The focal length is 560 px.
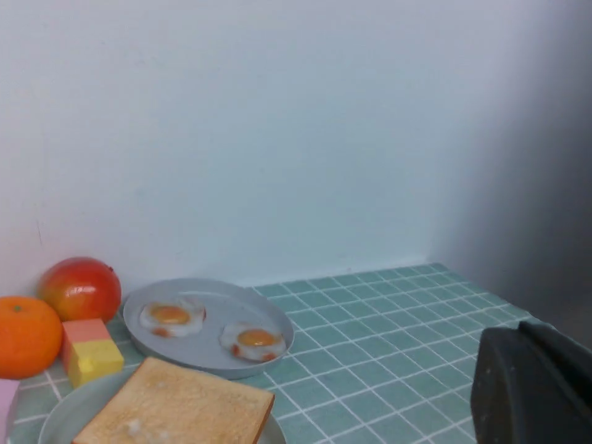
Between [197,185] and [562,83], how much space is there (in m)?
0.733

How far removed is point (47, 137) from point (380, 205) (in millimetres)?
498

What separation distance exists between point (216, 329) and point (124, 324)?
10.0cm

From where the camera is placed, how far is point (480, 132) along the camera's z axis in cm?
94.3

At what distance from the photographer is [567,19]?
3.146 ft

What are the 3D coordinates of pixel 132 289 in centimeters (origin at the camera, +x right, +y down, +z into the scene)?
(-19.1, 7.9, 65.1)

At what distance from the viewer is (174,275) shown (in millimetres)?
681

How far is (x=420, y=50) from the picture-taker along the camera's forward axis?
2.578 feet

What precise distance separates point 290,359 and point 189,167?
0.812 ft

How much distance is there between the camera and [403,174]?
87.2cm

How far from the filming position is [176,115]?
1.982ft

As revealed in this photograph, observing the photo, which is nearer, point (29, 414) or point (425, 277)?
point (29, 414)

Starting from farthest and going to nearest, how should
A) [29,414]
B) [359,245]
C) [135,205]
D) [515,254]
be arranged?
1. [515,254]
2. [359,245]
3. [135,205]
4. [29,414]

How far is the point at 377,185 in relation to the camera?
0.845 metres

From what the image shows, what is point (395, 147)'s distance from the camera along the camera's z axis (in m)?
0.834

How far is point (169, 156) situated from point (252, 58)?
146mm

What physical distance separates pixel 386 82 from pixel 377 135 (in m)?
0.075

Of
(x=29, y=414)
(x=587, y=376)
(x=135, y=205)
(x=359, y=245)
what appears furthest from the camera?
(x=359, y=245)

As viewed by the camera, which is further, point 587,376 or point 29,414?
point 29,414

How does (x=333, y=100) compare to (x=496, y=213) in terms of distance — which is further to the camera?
(x=496, y=213)

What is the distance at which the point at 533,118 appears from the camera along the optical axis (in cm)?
101.4

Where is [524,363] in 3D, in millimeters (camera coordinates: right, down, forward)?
(40, 25, 98)

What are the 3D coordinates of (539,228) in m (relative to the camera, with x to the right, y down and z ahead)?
(0.516, 0.014, 1.182)
